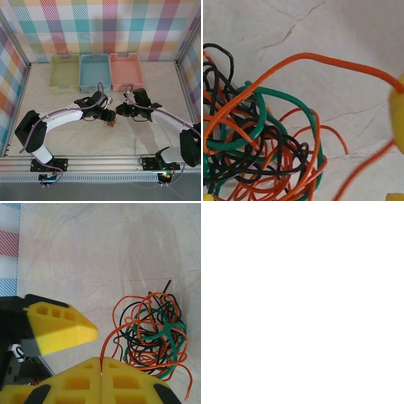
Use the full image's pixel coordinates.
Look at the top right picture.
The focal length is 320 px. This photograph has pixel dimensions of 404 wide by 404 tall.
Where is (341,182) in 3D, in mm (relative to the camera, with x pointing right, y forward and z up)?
(25, 207, -53)

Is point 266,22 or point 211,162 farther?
point 266,22

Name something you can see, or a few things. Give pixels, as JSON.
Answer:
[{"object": "cables", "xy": [238, 147]}]

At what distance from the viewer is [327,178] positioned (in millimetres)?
202

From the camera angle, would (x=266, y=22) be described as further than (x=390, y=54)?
No

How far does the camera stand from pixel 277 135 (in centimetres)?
16.3

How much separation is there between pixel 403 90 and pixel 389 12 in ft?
0.550

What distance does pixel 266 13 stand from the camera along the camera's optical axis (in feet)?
0.595

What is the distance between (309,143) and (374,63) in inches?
2.86

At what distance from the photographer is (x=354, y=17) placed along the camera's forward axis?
209 millimetres

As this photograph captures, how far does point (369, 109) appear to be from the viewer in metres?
0.216

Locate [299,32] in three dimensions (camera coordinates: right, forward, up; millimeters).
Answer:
(-3, 191, 42)

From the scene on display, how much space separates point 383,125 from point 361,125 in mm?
19

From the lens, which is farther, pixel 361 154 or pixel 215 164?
pixel 361 154

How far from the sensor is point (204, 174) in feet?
0.503

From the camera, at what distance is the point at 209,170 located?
0.502 ft

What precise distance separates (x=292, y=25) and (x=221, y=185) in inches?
3.94

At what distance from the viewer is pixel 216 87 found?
0.159m
